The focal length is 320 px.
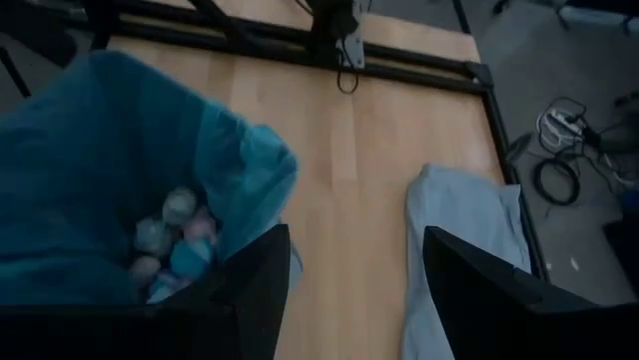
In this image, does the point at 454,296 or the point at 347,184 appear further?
the point at 347,184

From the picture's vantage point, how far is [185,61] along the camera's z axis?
56.8 cm

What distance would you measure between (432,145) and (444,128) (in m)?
0.06

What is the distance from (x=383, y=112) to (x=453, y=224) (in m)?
0.25

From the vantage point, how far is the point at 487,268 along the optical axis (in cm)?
7.1

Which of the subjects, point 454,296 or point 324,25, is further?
point 324,25

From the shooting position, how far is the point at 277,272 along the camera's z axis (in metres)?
0.09

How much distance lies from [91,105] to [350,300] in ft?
1.27

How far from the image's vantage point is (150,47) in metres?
0.56

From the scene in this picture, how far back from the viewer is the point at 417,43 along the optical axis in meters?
0.71

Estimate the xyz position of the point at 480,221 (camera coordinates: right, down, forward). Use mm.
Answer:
(263, 67, 539)

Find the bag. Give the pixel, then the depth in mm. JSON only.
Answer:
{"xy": [175, 235], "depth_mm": 384}

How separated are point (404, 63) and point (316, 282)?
1.592 ft

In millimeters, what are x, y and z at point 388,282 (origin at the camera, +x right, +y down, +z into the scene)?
(99, 153, 491)

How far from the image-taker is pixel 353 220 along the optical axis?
20.45 inches

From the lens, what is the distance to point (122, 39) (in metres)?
0.56

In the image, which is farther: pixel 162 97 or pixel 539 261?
pixel 539 261

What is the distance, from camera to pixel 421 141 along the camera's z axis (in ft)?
2.04
